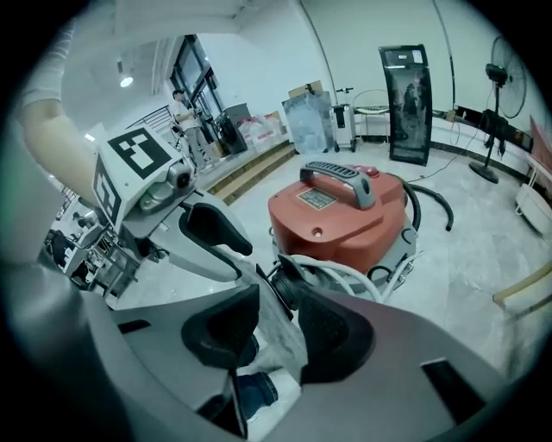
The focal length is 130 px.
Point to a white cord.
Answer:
[360,276]

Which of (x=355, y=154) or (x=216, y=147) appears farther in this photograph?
(x=216, y=147)

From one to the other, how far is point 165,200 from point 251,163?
1.890m

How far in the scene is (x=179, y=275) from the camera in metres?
0.819

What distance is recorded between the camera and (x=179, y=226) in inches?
4.74

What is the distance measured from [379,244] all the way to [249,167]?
1907 millimetres

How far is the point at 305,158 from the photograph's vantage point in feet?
5.519

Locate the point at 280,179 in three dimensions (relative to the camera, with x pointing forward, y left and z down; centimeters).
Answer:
(140.9, -2.3, -46.5)

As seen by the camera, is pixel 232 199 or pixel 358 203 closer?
pixel 358 203

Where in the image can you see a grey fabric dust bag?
(274, 332)

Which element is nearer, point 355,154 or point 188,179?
point 188,179

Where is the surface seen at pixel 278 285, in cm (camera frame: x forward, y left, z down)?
(16.8, 0.1, 8.7)

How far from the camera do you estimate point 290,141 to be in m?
2.310

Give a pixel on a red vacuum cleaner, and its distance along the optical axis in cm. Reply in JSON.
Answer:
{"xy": [344, 221], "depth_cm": 15.5}

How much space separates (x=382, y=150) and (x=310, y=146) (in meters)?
0.960

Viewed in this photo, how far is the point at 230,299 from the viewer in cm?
7.6

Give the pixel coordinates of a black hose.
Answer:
[443,205]

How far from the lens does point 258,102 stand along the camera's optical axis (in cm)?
212.4

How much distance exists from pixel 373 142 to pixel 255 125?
1.841 m

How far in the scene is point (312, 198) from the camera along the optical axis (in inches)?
8.07

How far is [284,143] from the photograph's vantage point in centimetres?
218.6
